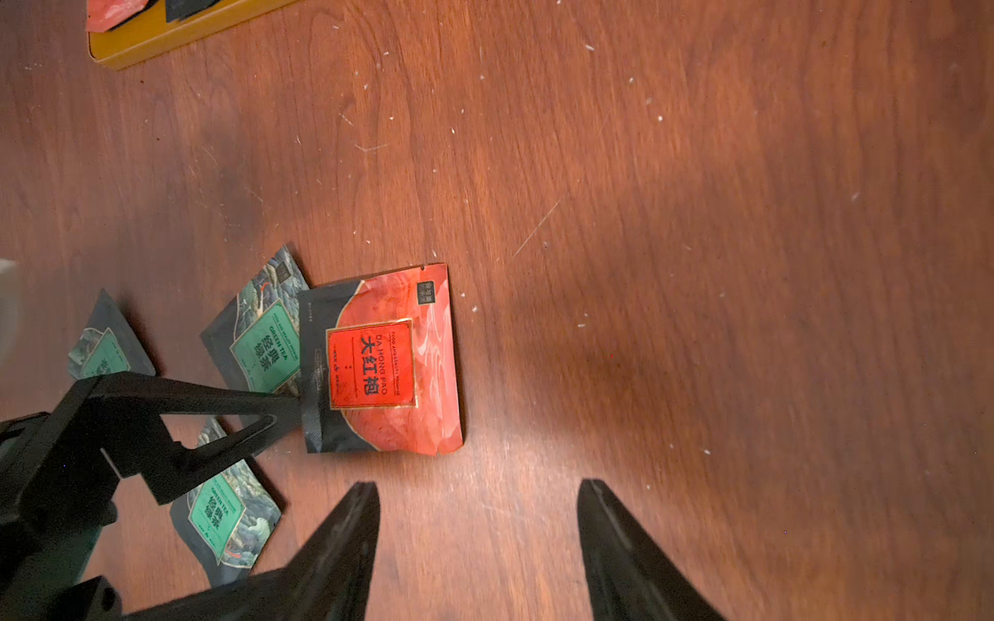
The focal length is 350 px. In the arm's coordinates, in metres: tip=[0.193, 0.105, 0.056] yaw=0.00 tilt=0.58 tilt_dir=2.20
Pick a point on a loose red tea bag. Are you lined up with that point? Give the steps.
Loose red tea bag: pixel (384, 360)
Where the gripper would land: (527, 435)
Offset right in the picture ≈ -0.068 m
Offset up in the picture ≈ 0.025 m
Picture right, in the arm's axes = (cos(yaw), sin(yaw)) = (cos(0.00), sin(0.00)) = (1.000, 0.000)
Picture up, in the arm's axes = (-sin(yaw), cos(yaw)) = (0.000, 1.000)
Move = offset right * picture right + offset up * picture up = -0.068 * (1.000, 0.000) + 0.025 * (0.000, 1.000) = (-0.068, 0.025) m
Target = tip + move = (0.193, 0.105) + (-0.068, 0.025) = (0.125, 0.130) m
Distance to move = sqrt((-0.068)^2 + 0.025^2) = 0.072 m
Lined up (within 0.02 m)? 0.072 >= 0.02, so no
